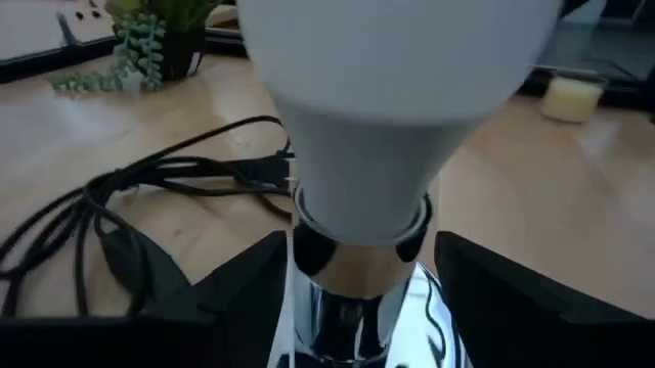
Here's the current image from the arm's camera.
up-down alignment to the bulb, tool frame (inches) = up 2.1
